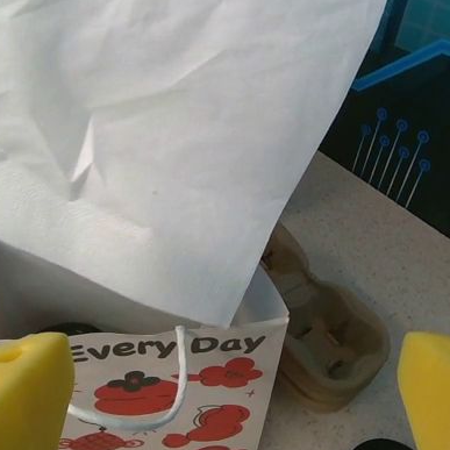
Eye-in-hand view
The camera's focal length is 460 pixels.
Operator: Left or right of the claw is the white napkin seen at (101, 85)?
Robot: left
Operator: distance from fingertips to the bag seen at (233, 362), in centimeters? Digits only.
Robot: 19.1
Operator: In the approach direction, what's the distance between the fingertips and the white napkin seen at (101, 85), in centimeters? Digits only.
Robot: 11.6
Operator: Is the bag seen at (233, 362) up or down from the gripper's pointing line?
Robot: down
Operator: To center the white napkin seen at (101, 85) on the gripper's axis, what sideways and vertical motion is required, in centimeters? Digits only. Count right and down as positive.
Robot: -5.3, -2.7
